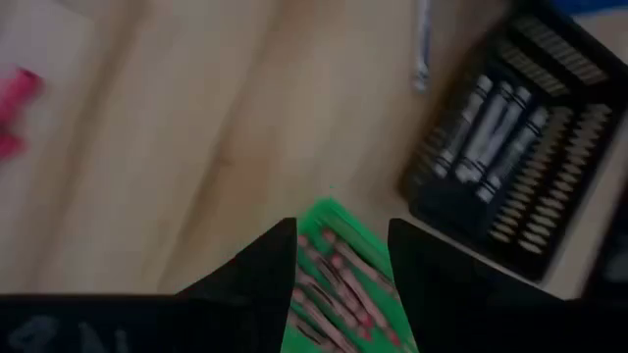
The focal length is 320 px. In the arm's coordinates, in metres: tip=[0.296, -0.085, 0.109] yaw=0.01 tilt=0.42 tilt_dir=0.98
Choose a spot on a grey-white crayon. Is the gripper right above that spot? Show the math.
Grey-white crayon: at (531, 131)
Going straight down, the gripper lands at: (290, 206)
Offset right in the image ≈ 0.191 m
Offset up in the image ≈ 0.055 m
Image right, in the arm's axes = (cos(yaw), sin(yaw)) = (cos(0.01), sin(0.01)) = (1.000, 0.010)
Image up, in the arm's axes = (-sin(yaw), cos(yaw)) = (-0.010, 1.000)
Move = offset right × image right + offset up × image up = 0.191 × (1.000, 0.010) + 0.055 × (-0.010, 1.000) = (0.190, 0.057) m
New position = tip + move = (0.296, -0.085) + (0.190, 0.057) = (0.486, -0.028) m
Distance to move = √(0.190² + 0.057²) = 0.198 m
Lined up (within 0.02 m)? 0.198 ≥ 0.02, so no
